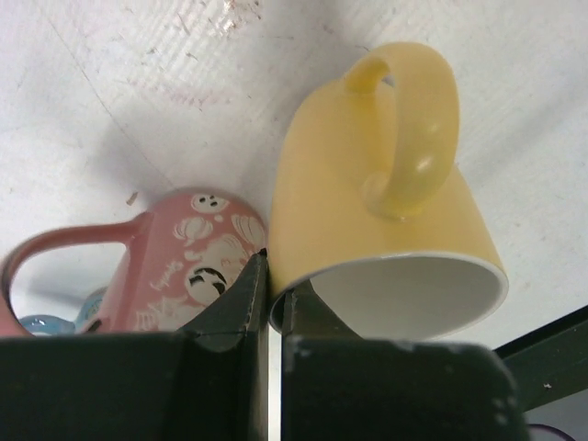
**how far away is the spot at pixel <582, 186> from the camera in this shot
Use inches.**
I'd say 8.7 in.

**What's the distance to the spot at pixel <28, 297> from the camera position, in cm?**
27.8 cm, roughly.

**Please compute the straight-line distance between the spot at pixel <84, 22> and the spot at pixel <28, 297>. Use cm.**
About 22.0 cm, straight-line.

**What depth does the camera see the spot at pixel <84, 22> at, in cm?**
The depth is 15.7 cm.

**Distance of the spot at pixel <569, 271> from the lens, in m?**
Approximately 0.274 m.

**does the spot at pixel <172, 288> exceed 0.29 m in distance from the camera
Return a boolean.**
False

